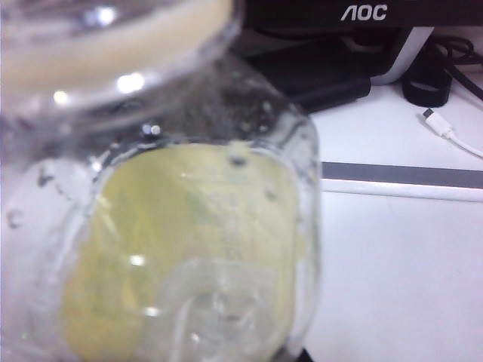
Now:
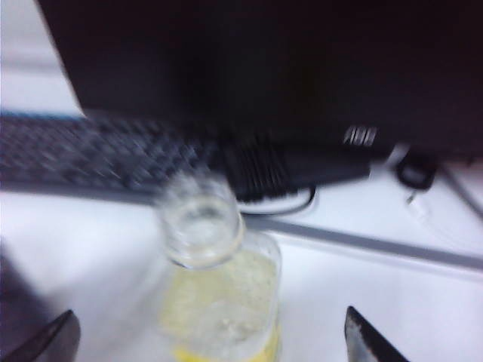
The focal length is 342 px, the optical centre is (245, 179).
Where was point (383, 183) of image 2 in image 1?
[385, 101]
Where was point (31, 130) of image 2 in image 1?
out of view
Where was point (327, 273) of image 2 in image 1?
[333, 220]
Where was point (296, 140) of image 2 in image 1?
[270, 52]
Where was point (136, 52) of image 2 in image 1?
out of view
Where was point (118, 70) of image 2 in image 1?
out of view
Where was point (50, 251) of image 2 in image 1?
out of view
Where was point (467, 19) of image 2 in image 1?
out of view
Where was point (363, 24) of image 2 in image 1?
out of view
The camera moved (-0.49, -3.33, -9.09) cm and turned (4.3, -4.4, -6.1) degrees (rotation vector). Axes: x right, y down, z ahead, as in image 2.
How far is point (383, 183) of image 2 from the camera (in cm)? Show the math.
In image 1: (385, 101)
Lens distortion: small
With the camera's turn undone = (385, 101) rotated by (-4.3, 4.4, 6.1) degrees = (421, 142)
Disparity in y = 142 − 183 = -41 px
Pixels from centre = 142 − 179 = -37 px
Depth = (focal length × move down − pixels from centre × move ahead) / disparity = (342 × (-3.33) − (-37) × (-9.09)) / (-41) = (-1138.86 − 336.33) / (-41) = -1475.19 / (-41) = 36.0 cm
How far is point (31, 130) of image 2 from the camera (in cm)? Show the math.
In image 1: out of view, so can't triangulate
Depth ≈ 42.6 cm
